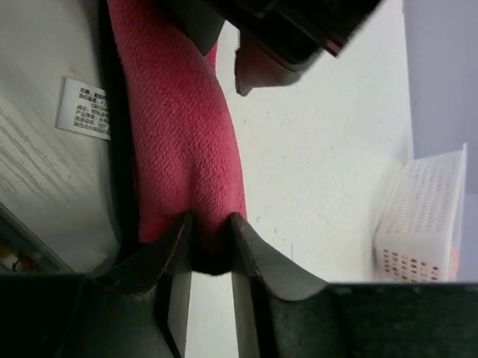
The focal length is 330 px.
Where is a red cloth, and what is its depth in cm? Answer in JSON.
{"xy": [188, 170], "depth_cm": 13.9}
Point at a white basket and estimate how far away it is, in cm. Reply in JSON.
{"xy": [419, 232], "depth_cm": 49.0}
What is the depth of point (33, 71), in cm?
12.2
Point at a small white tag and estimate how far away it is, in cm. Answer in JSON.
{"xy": [83, 113], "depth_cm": 13.9}
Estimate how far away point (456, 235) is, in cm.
73.0
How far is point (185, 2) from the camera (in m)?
0.12
